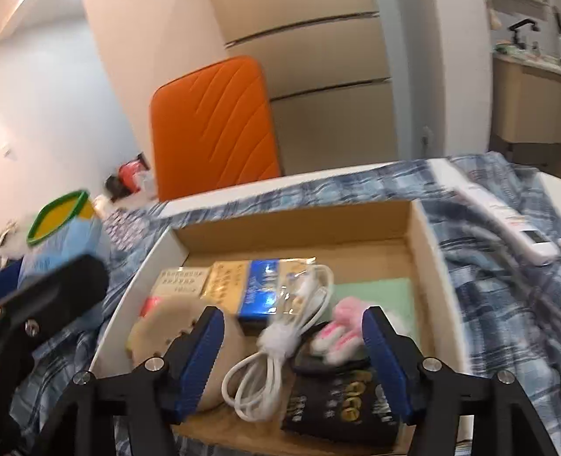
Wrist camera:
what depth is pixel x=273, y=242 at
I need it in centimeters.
It's about 25.1 cm away.
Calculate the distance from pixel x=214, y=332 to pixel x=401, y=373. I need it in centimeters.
Best guess: 7.1 cm.
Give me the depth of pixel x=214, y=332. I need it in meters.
Looks like 0.099 m.
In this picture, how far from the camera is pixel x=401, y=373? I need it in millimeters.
67 mm, roughly.
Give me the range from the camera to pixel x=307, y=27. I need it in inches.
Roughly 27.0 in.
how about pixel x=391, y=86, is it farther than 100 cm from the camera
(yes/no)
No
